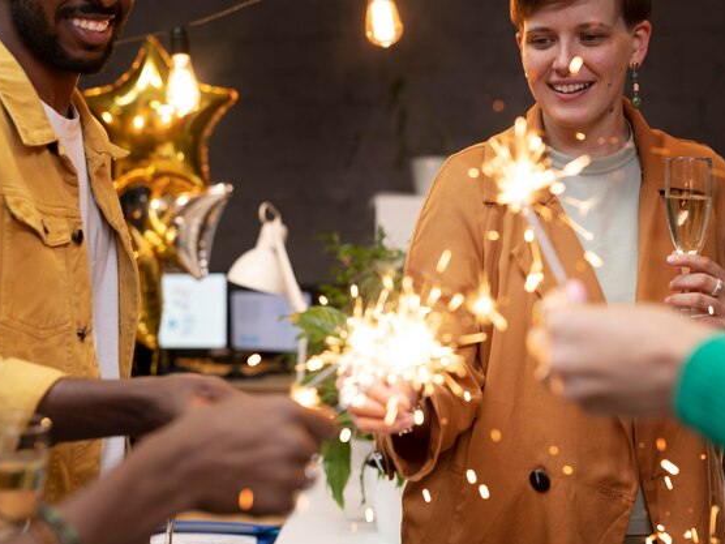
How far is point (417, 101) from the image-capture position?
6.81 metres

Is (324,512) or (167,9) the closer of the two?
(324,512)

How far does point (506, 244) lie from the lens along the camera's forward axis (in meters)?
2.14

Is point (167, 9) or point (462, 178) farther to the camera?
point (167, 9)

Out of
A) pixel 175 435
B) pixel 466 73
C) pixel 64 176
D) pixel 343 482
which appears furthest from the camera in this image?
pixel 466 73

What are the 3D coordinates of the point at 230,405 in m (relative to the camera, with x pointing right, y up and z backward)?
(-0.14, -0.14, -1.23)

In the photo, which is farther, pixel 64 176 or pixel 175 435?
pixel 64 176

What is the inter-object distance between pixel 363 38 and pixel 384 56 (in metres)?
0.16

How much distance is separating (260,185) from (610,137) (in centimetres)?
474

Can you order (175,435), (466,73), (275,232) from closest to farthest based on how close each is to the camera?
(175,435), (275,232), (466,73)

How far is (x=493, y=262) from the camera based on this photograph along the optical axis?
2146 mm

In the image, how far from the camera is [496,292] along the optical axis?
213 centimetres

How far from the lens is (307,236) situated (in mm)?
6790

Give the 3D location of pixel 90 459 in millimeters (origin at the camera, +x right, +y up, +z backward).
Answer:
(-439, -304, -1925)

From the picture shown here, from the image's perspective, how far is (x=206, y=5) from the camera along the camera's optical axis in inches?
270

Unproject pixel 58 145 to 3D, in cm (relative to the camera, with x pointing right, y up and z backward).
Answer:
(-48, 20, -188)

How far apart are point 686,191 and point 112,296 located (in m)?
1.01

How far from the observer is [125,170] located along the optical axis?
3747mm

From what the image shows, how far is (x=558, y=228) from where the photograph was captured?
2178mm

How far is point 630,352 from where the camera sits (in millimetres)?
1108

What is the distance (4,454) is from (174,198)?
2700mm

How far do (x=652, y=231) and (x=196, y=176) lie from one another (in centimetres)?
207

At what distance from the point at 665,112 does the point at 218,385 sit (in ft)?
18.3
